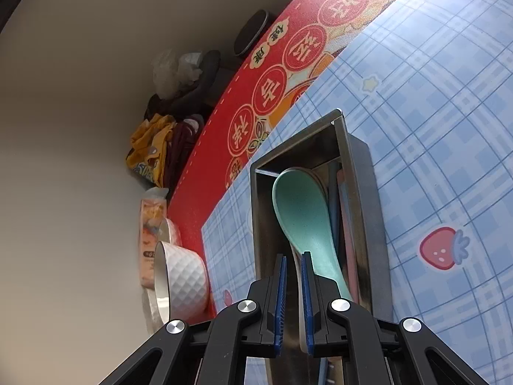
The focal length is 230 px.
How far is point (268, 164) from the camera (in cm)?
17.8
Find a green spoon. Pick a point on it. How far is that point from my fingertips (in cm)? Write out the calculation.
Where the fingertips would meet: at (292, 270), depth ≈ 12.9 cm
Green spoon: at (298, 199), depth ≈ 16.3 cm
Forward = object depth − fingertip depth = 16.3 − 12.9 = 3.4 cm
Right of the fingertips ≈ 0.4 cm
Down from the fingertips ≈ -4.2 cm
Total distance = √(forward² + right² + down²) = √(3.4² + 0.4² + (-4.2)²) = 5.4 cm
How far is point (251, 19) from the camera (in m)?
0.718
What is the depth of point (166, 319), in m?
0.326
